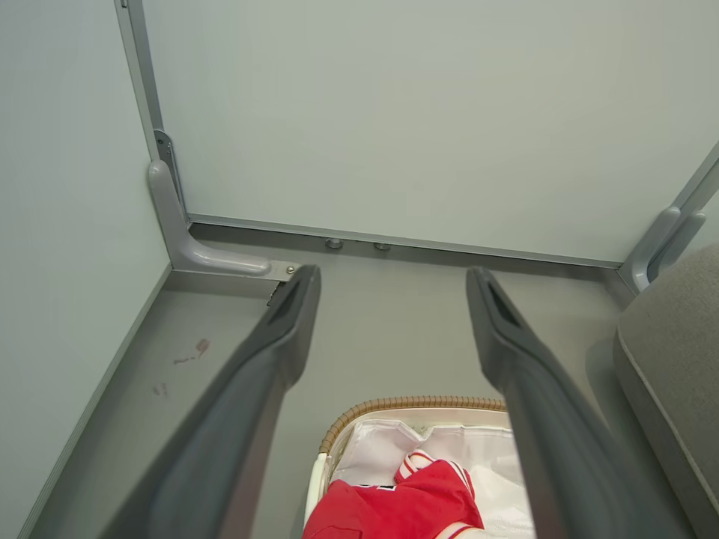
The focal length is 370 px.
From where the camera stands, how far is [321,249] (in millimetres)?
811

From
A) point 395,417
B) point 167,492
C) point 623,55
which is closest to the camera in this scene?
point 167,492

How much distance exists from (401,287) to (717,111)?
647 millimetres

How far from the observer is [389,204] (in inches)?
27.19

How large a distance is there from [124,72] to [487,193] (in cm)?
58.0

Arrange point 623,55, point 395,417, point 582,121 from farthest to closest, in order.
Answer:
point 582,121, point 623,55, point 395,417

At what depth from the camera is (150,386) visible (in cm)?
54.7

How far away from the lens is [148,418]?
1.691ft

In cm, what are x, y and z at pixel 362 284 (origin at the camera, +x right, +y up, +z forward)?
(0.9, -3.0, 74.7)

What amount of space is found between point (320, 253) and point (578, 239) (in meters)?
0.56

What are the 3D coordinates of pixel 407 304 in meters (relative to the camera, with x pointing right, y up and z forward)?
(0.098, -0.068, 0.726)

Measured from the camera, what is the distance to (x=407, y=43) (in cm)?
50.2

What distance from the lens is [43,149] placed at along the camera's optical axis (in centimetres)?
31.6

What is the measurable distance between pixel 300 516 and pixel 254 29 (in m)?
0.64

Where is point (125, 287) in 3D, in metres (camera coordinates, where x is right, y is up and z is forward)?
(-0.298, -0.023, 0.481)

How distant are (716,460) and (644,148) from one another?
0.51 m

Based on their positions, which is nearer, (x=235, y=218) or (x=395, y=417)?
(x=395, y=417)

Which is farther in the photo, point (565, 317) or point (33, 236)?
point (565, 317)

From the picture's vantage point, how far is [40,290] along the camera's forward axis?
33.7 centimetres

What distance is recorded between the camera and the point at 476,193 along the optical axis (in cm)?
67.3

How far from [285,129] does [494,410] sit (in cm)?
51.2

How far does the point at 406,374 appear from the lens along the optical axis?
609 mm

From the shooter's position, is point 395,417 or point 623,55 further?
point 623,55
